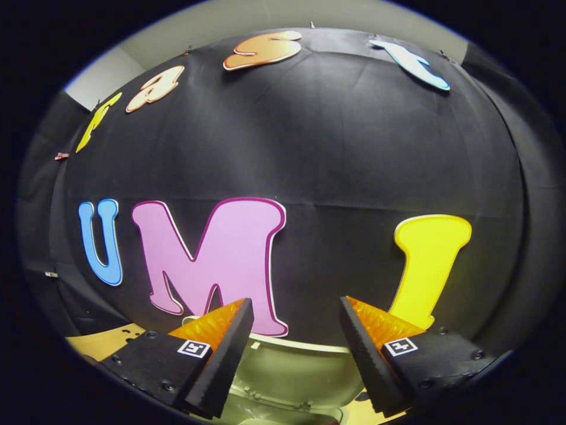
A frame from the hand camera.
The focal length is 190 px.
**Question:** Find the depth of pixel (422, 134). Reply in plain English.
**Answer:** Relative to the camera, pixel (422, 134) sits at a depth of 22.5 centimeters.

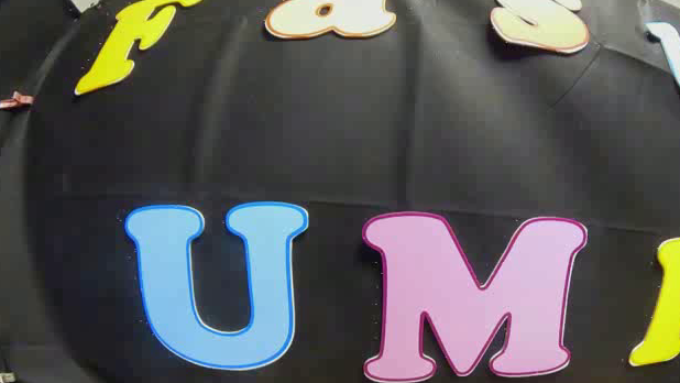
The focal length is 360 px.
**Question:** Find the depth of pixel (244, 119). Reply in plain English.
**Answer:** Relative to the camera, pixel (244, 119) sits at a depth of 54.4 centimeters.

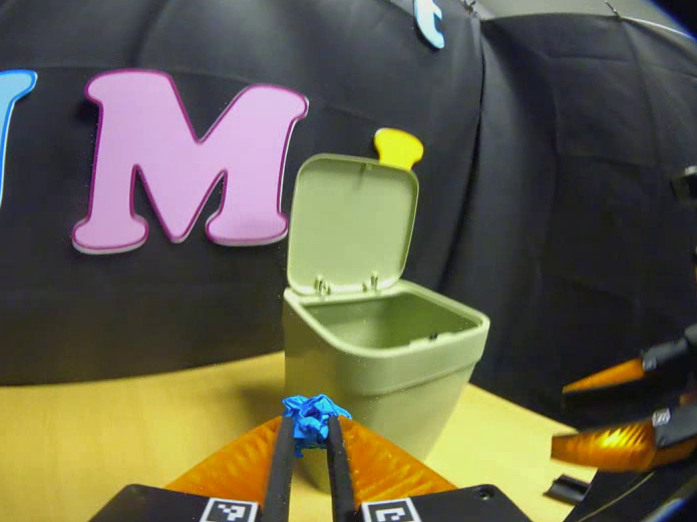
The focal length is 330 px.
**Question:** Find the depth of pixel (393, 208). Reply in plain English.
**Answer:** Relative to the camera, pixel (393, 208) sits at a depth of 46.6 centimeters.

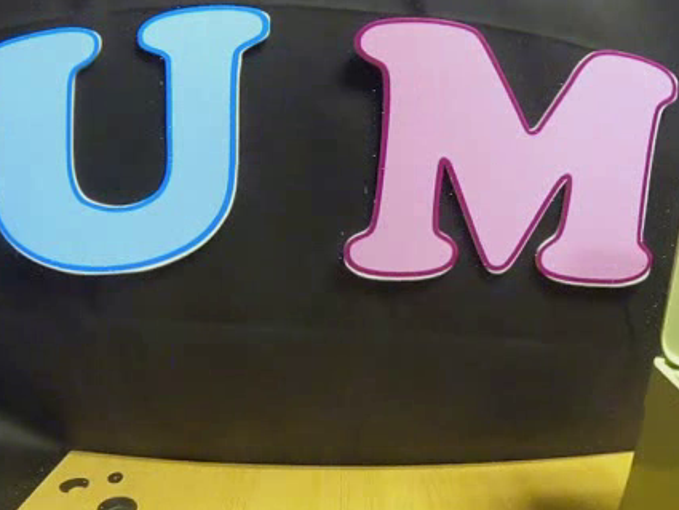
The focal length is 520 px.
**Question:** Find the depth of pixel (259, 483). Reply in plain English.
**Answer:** Relative to the camera, pixel (259, 483) sits at a depth of 59.2 centimeters.

